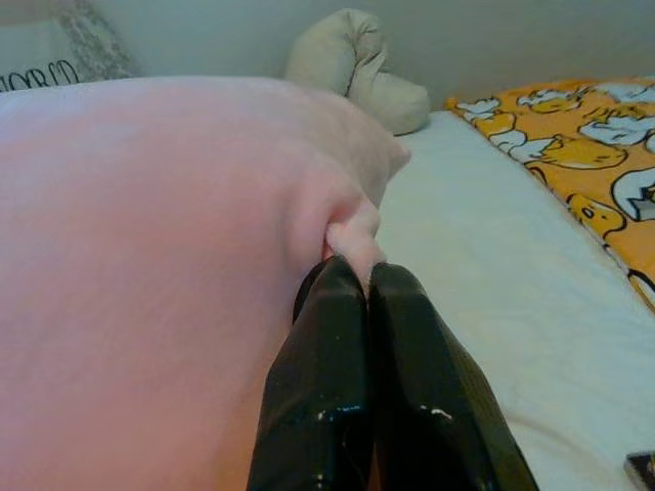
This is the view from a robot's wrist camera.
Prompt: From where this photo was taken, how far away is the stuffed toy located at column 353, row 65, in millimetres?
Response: 973 mm

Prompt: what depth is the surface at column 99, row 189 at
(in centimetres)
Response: 10.5 cm

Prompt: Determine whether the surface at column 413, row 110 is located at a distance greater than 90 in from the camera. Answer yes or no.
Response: no

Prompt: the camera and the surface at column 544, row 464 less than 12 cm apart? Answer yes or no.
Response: no

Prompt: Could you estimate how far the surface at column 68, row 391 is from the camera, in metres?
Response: 0.081 m

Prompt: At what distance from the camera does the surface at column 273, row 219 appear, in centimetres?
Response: 10.7 cm

